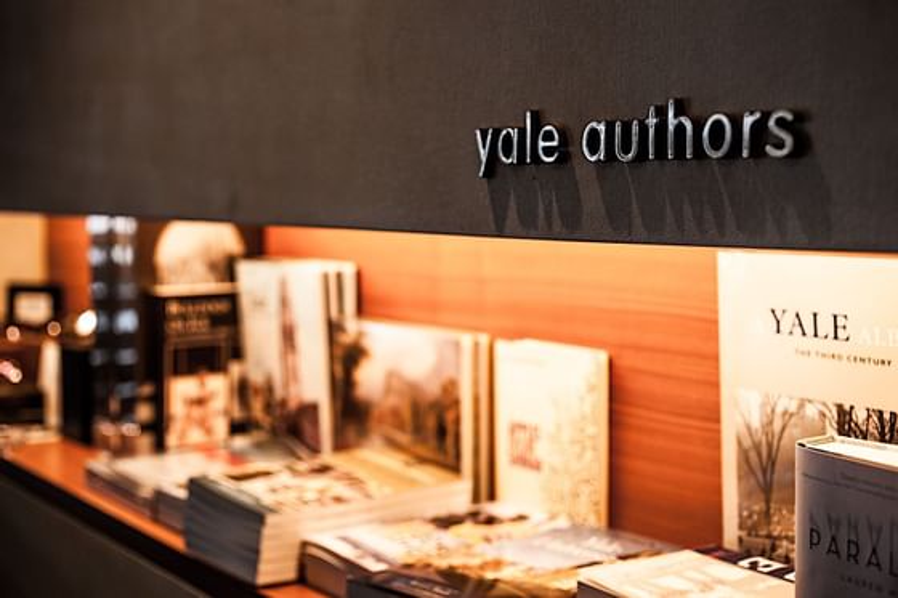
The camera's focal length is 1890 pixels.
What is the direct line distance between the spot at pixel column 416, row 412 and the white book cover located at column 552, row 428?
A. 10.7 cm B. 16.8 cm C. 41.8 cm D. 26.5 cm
D

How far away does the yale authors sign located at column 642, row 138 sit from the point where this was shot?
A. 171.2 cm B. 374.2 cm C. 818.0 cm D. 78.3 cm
A

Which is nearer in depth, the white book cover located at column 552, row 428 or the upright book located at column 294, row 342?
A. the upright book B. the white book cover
B

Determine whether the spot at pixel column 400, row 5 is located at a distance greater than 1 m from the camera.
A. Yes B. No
A

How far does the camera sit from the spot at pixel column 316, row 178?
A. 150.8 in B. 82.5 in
B

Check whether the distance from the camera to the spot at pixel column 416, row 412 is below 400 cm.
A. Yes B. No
A

